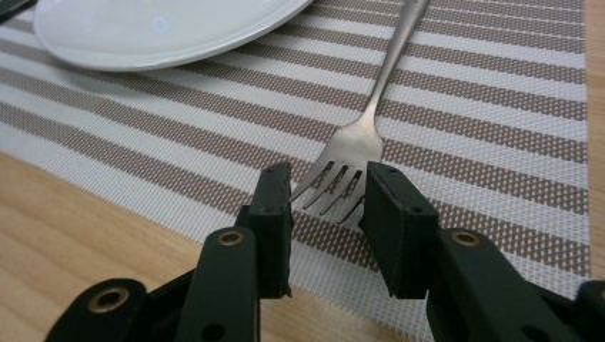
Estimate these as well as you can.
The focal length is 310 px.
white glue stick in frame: 0
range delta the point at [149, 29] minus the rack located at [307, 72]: no rack in view
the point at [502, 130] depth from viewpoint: 12.9cm
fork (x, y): [360, 140]
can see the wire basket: 0
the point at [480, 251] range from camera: 6.3cm
